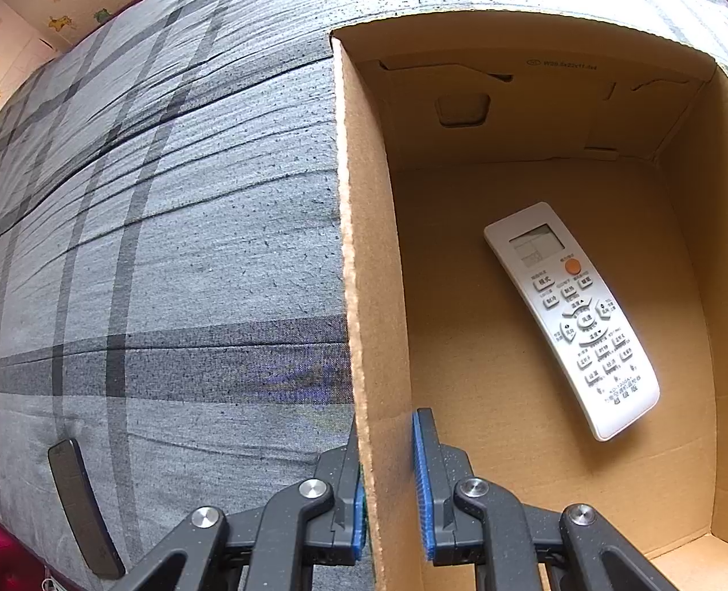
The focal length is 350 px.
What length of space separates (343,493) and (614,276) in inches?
7.73

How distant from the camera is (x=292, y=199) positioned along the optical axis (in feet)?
0.806

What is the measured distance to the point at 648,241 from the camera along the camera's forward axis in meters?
0.175

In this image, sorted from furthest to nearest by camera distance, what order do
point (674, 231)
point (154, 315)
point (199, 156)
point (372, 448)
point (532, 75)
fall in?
point (199, 156)
point (154, 315)
point (674, 231)
point (532, 75)
point (372, 448)

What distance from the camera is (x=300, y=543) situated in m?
0.059

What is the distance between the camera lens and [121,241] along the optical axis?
28.4 centimetres

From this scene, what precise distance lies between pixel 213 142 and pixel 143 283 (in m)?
0.142

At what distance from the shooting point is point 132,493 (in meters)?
0.216

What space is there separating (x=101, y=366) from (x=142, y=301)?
0.077 m

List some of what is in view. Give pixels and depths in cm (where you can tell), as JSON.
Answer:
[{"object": "dark slim handset", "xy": [83, 506]}, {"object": "white remote", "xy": [570, 317], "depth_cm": 15.9}]

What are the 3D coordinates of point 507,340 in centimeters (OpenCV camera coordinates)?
(7.9, 2.4, 18.2)

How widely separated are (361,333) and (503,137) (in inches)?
6.64

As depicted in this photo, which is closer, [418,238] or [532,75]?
[532,75]

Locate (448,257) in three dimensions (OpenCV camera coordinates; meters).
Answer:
(0.049, -0.022, 0.201)

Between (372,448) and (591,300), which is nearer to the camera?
(372,448)

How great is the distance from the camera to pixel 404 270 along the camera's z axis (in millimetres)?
205

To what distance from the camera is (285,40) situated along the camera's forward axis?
30.9 centimetres

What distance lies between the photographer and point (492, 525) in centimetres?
6.0
